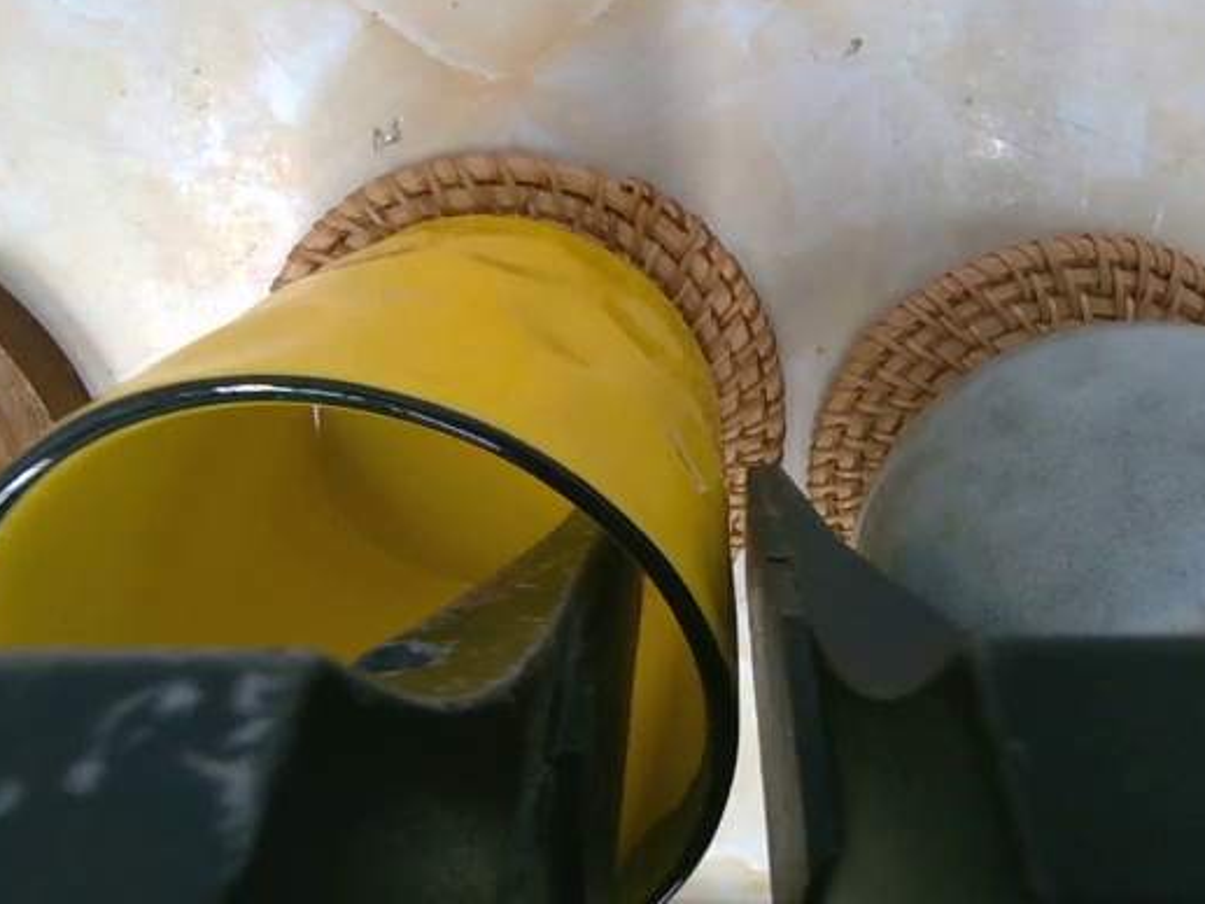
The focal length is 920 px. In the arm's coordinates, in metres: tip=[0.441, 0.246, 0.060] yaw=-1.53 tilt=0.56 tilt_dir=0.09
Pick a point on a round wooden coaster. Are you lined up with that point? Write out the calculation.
Round wooden coaster: pixel (29, 385)
Going straight down, the gripper lands at: (697, 476)
Gap right in the picture ~ -0.131 m
Gap up in the picture ~ 0.002 m
Picture right, in the arm's axes = (cos(yaw), sin(yaw)) = (cos(-1.53), sin(-1.53)) = (0.041, -0.999)
Picture up, in the arm's axes = (-sin(yaw), cos(yaw)) = (0.999, 0.041)
Move = gap right * picture right + gap up * picture up = -0.131 * (0.041, -0.999) + 0.002 * (0.999, 0.041) = (-0.003, 0.131) m
New position = tip + move = (0.441, 0.246) + (-0.003, 0.131) = (0.438, 0.377) m
Distance to move = sqrt((-0.003)**2 + 0.131**2) = 0.131 m
Lined up (within 0.02 m)? 0.131 >= 0.02, so no
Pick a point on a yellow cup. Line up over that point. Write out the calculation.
Yellow cup: pixel (355, 450)
Going straight down, the gripper lands at: (697, 476)
Gap right in the picture ~ -0.066 m
Gap up in the picture ~ -0.008 m (measured in the arm's xy plane; from this camera angle, the point appears above the landing spot)
Picture right, in the arm's axes = (cos(yaw), sin(yaw)) = (cos(-1.53), sin(-1.53)) = (0.041, -0.999)
Picture up, in the arm's axes = (-sin(yaw), cos(yaw)) = (0.999, 0.041)
Move = gap right * picture right + gap up * picture up = -0.066 * (0.041, -0.999) + (-0.008) * (0.999, 0.041) = (-0.011, 0.066) m
New position = tip + move = (0.441, 0.246) + (-0.011, 0.066) = (0.430, 0.312) m
Distance to move = sqrt((-0.011)**2 + 0.066**2) = 0.067 m
Lined up already (within 0.02 m)? 0.067 >= 0.02, so no
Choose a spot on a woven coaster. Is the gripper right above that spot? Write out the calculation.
Woven coaster: pixel (1038, 287)
Going straight down, the gripper lands at: (697, 476)
Gap right in the picture ~ 0.063 m
Gap up in the picture ~ 0.024 m
Picture right, in the arm's axes = (cos(yaw), sin(yaw)) = (cos(-1.53), sin(-1.53)) = (0.041, -0.999)
Picture up, in the arm's axes = (-sin(yaw), cos(yaw)) = (0.999, 0.041)
Move = gap right * picture right + gap up * picture up = 0.063 * (0.041, -0.999) + 0.024 * (0.999, 0.041) = (0.027, -0.062) m
New position = tip + move = (0.441, 0.246) + (0.027, -0.062) = (0.468, 0.184) m
Distance to move = sqrt(0.027**2 + (-0.062)**2) = 0.068 m
Lined up (within 0.02 m)? 0.068 >= 0.02, so no
